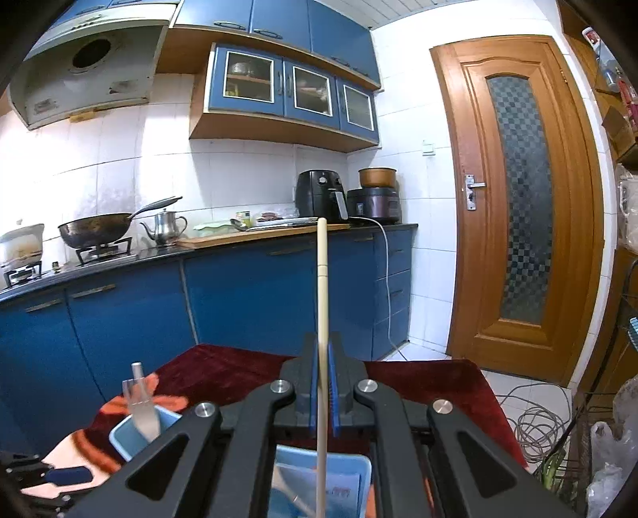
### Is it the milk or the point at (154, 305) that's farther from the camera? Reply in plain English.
No milk in view, so I can't say.

### How far apart, point to point, are the point at (447, 282) and the point at (268, 232)? Reply in plain English.
As the crow flies, the point at (447, 282) to the point at (268, 232) is 41.9 in.

### How much farther than the counter at pixel (255, 234) is the point at (226, 213) from the camera? Reply in plain English.
Seen from the camera, the point at (226, 213) lies further off than the counter at pixel (255, 234) by about 17.5 in.

### Locate a brown wooden door and estimate the distance from the camera (inches).
(518, 199), 32.5 in

